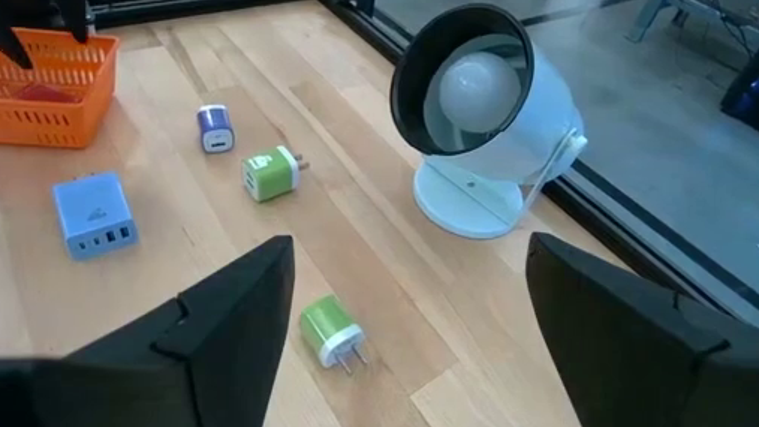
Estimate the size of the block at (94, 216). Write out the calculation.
Real span: about 6.0 cm
Edges: (82, 179), (106, 252)
Span in pixels = sqrt((106 - 82)^2 + (252 - 179)^2) = 77 px
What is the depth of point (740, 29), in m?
2.621
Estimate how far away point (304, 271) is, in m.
0.374
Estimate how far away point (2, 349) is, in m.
0.298
